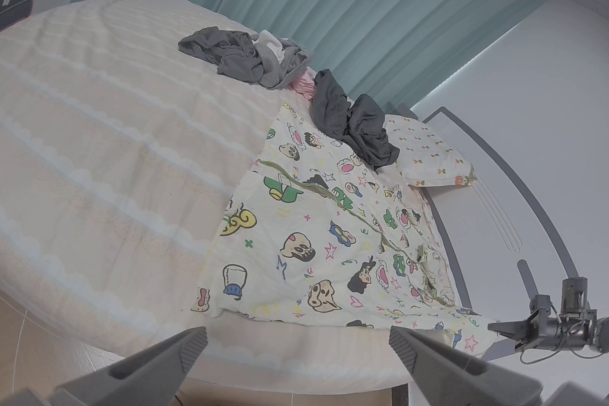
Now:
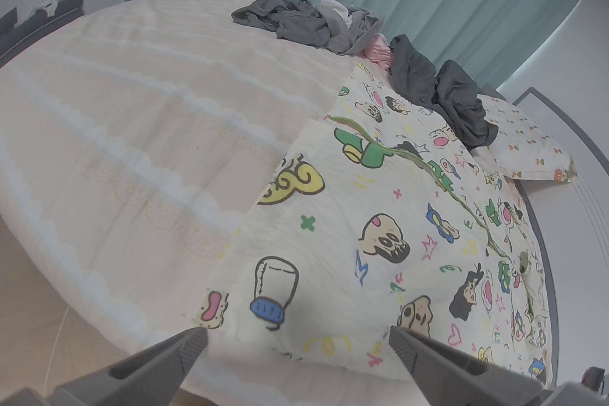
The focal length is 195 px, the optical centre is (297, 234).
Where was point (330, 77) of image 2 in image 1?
[260, 118]
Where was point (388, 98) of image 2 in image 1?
[306, 134]
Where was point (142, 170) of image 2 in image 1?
[133, 212]
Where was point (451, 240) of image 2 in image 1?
[348, 244]
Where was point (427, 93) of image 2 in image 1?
[340, 127]
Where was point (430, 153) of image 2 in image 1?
[336, 181]
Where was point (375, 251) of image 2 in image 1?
[292, 255]
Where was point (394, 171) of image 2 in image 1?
[304, 203]
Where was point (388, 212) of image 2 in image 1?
[300, 231]
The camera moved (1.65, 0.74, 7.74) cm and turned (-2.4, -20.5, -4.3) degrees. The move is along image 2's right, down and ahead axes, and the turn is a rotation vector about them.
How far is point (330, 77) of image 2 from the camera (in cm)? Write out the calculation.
Same point in image 1: (260, 118)
Lens distortion: too large to triangulate
Depth by eye ~ 24.5 cm
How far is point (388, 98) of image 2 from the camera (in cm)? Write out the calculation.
Same point in image 1: (306, 134)
Lens distortion: too large to triangulate
Depth by eye ~ 27.6 cm
